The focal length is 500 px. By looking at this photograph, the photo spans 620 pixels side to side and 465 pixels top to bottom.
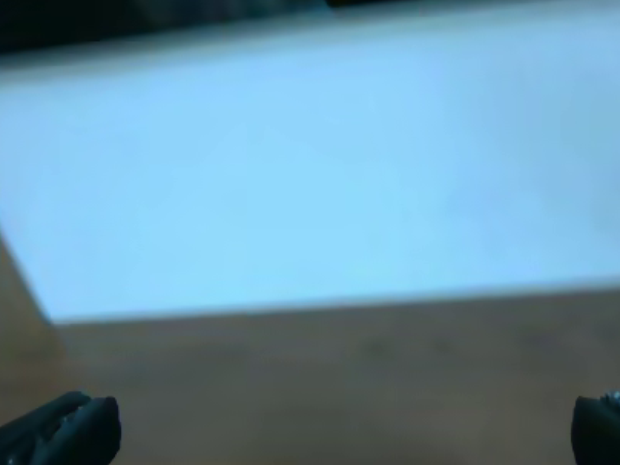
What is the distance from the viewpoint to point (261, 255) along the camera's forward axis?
0.71 metres

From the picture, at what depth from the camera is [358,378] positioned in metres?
0.60

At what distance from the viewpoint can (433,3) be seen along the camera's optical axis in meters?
0.56

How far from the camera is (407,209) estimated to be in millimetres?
645

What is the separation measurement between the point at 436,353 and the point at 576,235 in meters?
0.24

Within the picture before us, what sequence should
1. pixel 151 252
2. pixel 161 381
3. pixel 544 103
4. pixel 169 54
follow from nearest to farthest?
pixel 544 103 → pixel 169 54 → pixel 161 381 → pixel 151 252

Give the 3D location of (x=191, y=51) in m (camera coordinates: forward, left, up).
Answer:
(0.600, 0.138, 0.212)

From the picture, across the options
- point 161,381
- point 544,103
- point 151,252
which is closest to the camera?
point 544,103

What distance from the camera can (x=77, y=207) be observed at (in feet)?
2.32

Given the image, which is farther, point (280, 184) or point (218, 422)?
point (280, 184)

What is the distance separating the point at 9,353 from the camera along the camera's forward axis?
72.3 cm

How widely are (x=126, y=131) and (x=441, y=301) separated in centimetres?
47.8

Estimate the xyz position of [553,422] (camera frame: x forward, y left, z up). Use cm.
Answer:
(49.1, -25.2, -19.8)

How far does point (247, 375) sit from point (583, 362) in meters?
0.41

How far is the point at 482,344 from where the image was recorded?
2.010ft

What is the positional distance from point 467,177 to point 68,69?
50.5cm

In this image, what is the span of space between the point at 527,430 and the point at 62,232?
653mm

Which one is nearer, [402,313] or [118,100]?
[118,100]

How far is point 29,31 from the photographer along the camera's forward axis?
0.64 meters

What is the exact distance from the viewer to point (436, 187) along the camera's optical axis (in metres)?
0.63

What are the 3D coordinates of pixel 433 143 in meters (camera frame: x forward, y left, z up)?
(0.600, -0.151, 0.108)

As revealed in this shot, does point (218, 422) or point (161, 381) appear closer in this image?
point (218, 422)

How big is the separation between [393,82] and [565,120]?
208 millimetres
